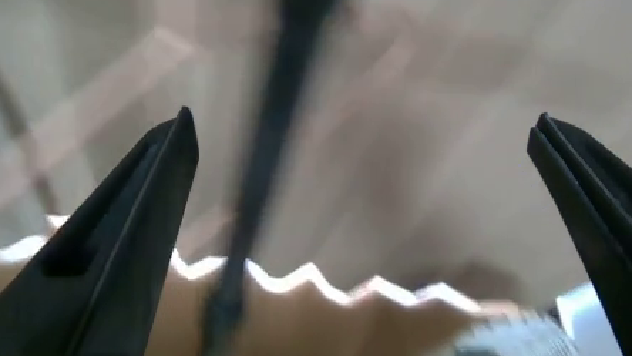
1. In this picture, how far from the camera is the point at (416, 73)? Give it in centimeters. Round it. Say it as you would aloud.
fifty-eight centimetres
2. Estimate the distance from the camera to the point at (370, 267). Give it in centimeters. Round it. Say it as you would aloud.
one hundred thirteen centimetres
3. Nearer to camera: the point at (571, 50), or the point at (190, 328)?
the point at (571, 50)
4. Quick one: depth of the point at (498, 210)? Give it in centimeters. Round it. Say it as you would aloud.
eighty-four centimetres
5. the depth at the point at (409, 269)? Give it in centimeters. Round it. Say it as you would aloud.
one hundred twelve centimetres
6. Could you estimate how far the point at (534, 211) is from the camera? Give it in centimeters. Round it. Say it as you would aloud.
eighty-four centimetres
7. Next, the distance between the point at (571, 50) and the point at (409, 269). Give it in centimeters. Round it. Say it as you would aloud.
seventy-one centimetres
